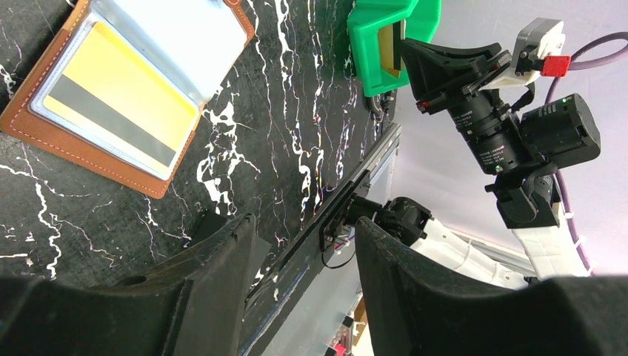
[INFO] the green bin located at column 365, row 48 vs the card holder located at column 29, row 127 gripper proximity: The card holder.
